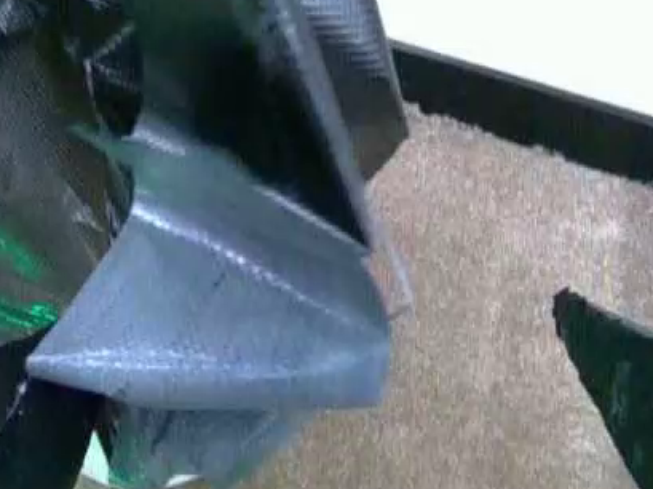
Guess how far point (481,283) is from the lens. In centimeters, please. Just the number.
45.4
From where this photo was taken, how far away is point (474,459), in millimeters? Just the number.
368
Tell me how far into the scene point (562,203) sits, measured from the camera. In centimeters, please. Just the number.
51.2
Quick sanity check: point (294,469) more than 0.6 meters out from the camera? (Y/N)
N
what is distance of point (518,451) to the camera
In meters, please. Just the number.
0.374
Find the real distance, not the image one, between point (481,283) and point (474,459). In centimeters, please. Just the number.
12.6
